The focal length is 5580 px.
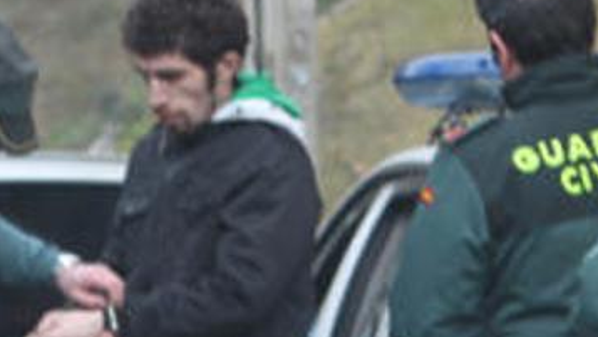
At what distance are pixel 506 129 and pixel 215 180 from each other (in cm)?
115

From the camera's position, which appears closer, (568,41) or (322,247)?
(568,41)

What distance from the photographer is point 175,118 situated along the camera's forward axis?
1145 cm

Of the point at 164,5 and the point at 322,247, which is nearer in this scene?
the point at 164,5

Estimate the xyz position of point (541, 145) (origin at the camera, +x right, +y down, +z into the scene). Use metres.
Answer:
(0.45, -0.04, 10.28)

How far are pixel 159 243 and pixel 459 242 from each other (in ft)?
4.81

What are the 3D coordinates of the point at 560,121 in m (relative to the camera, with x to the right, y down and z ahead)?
(0.48, -0.09, 10.34)

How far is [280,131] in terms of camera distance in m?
11.5

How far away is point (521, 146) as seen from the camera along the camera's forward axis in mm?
10262

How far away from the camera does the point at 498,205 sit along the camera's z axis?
10231 mm

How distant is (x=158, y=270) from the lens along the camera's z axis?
11.5 m

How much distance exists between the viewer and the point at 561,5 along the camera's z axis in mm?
10375

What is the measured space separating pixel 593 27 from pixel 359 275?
177 cm

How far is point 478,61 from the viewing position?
38.5 ft

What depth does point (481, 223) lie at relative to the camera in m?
10.2

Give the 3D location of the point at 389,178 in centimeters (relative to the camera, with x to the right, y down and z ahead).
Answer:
(20, 2, 1227)

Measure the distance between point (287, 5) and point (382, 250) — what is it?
304 inches

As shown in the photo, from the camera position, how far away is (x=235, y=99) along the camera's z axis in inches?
454

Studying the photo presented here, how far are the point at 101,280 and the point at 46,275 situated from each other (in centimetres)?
38

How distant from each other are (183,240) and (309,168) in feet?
0.99

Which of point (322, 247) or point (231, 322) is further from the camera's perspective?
point (322, 247)
